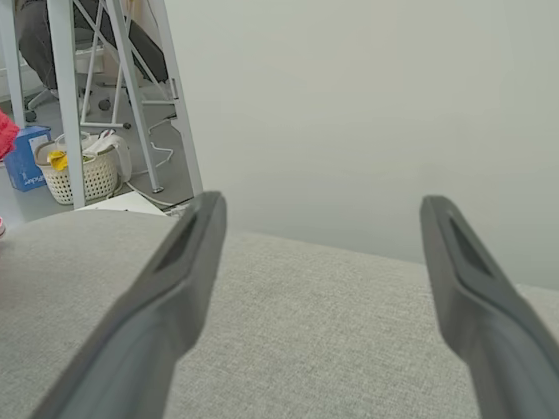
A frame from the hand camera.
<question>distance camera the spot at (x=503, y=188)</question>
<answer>501 mm</answer>
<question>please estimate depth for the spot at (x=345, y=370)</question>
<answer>276 mm</answer>
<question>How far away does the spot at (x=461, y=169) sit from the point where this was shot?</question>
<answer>520 mm</answer>
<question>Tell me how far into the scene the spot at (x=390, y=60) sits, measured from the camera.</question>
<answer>515 mm</answer>
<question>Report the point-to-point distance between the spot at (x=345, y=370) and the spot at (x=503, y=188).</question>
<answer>319 mm</answer>
